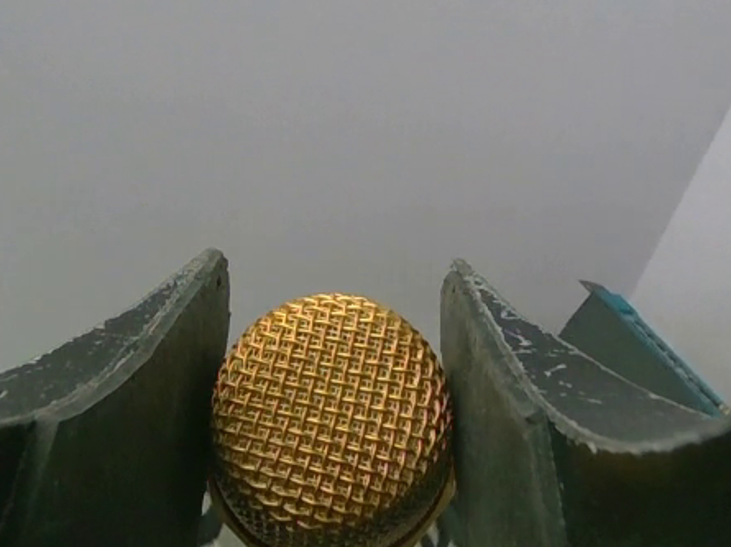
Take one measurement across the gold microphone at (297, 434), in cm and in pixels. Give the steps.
Real span ≈ 4.0 cm
Opposite edges: (212, 434), (450, 434)
Span in the image = 450 - 212 = 238 px
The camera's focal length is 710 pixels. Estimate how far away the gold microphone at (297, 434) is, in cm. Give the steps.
Depth = focal length · real span / span in the image = 710 · 4.0 / 238 = 11.9 cm
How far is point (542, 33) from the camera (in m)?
0.661
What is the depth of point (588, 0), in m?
0.659
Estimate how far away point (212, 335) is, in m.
0.125
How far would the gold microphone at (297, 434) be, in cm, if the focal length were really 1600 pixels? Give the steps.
Depth = focal length · real span / span in the image = 1600 · 4.0 / 238 = 26.9 cm
